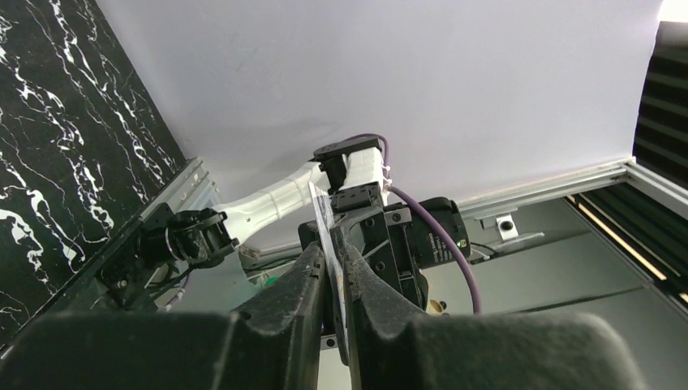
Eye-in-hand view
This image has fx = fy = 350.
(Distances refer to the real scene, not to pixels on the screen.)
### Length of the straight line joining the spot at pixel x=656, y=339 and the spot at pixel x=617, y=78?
2622 mm

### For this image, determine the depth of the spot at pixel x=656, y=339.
2360 mm

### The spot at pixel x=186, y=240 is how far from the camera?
507 mm

